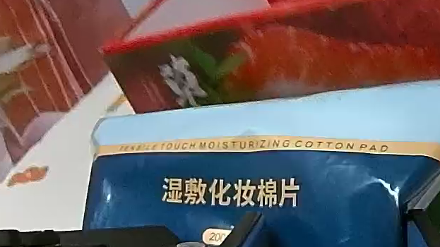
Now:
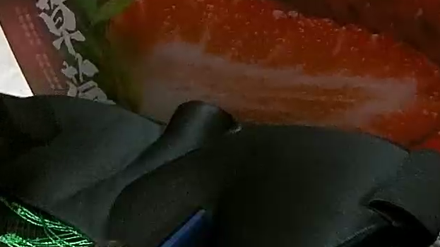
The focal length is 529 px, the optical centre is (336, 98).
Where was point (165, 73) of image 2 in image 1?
hidden
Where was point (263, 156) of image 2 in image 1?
hidden
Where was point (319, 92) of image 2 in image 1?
hidden
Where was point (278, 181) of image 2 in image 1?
hidden
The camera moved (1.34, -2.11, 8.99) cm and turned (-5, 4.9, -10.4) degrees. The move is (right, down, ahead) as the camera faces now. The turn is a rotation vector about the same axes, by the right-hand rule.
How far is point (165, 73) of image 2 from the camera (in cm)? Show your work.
Same point in image 1: hidden, so can't triangulate
Estimated depth ≈ 22.5 cm
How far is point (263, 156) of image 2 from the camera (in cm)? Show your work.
Same point in image 1: hidden, so can't triangulate
Estimated depth ≈ 16.5 cm
